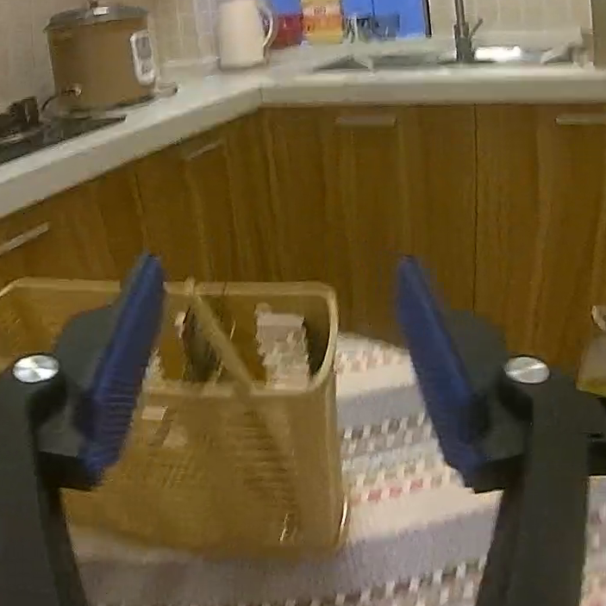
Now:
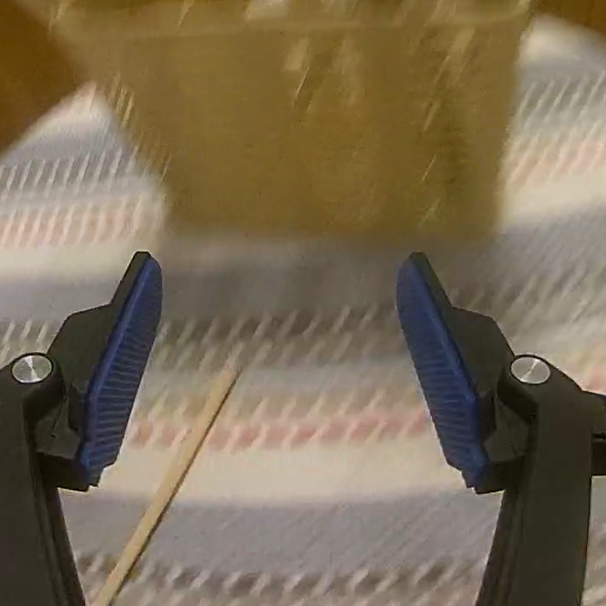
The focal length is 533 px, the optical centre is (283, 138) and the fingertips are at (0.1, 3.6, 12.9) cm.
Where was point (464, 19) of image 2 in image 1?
[271, 396]
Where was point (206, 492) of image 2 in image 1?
out of view
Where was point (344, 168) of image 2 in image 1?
[187, 501]
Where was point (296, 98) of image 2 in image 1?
[146, 442]
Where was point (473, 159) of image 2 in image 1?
[303, 498]
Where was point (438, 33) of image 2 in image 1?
[257, 406]
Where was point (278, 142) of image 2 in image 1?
[134, 471]
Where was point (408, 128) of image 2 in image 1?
[241, 472]
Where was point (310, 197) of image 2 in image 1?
[164, 517]
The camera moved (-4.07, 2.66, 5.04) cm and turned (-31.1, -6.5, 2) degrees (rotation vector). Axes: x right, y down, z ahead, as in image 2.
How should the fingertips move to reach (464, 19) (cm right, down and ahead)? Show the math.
In image 1: (271, 396)
Lens distortion: too large to triangulate
Estimated depth ~ 15.4 cm
Right of the camera ~ 5.6 cm
Down from the camera ~ -3.7 cm
Offset = (right, down, depth) - fingertips = (5.6, -3.7, 15.4) - (0.1, 3.6, 12.9) = (5.5, -7.3, 2.5) cm
Between the fingers? no
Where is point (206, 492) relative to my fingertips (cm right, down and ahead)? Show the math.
In image 1: out of view, so can't triangulate
Estimated depth ~ 19.9 cm
Right of the camera ~ -3.5 cm
Down from the camera ~ 15.9 cm
Offset = (right, down, depth) - fingertips = (-3.5, 15.9, 19.9) - (0.1, 3.6, 12.9) = (-3.6, 12.3, 7.0) cm
Between the fingers? no
